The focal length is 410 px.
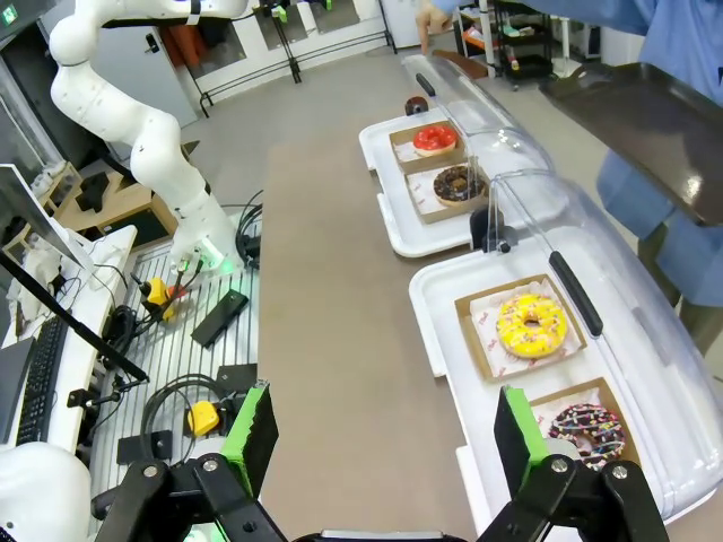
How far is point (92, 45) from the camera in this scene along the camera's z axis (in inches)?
23.96

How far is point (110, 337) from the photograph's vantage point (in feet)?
3.058

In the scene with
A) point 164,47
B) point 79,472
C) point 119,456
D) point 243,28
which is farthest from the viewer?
point 243,28

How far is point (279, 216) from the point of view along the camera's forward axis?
2.784ft

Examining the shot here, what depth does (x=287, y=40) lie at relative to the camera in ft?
11.907

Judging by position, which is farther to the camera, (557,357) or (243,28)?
(243,28)

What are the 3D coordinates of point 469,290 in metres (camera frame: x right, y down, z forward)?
(0.157, 0.014, 0.589)

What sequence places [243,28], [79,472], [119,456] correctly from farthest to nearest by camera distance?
[243,28]
[119,456]
[79,472]

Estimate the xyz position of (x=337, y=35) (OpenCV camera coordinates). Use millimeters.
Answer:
(-265, -2551, 3723)

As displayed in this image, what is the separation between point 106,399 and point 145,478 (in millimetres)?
866

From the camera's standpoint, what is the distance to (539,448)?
0.093 meters

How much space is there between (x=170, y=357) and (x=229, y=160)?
242.8 cm

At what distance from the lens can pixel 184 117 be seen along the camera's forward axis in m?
3.739

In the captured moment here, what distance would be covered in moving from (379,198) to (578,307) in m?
0.491

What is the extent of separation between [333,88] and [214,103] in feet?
4.904

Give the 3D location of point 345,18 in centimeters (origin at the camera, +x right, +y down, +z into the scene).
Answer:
(-18.0, -269.2, 360.0)

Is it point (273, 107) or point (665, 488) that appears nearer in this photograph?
point (665, 488)

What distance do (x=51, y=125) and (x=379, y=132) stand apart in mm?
4500

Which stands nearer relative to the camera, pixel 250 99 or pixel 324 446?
pixel 324 446

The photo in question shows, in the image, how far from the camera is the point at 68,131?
12.128 feet

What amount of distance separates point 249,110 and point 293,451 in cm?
371.1

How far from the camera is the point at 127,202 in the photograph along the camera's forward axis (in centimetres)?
234.6

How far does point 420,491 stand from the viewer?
440 mm
